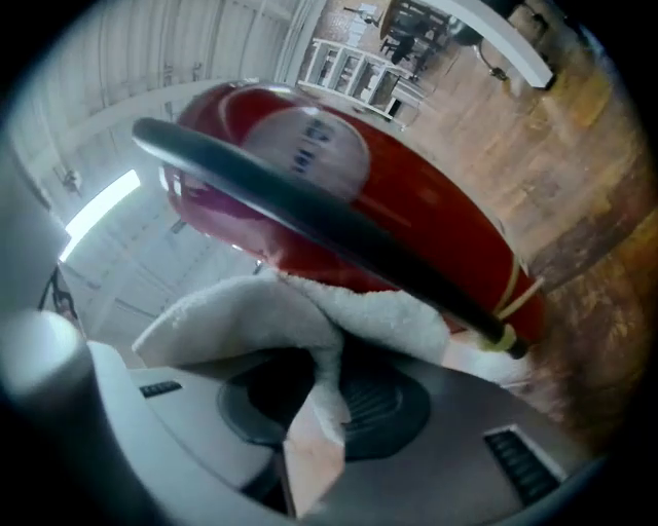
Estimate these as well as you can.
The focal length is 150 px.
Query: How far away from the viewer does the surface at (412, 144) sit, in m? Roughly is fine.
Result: 0.81 m
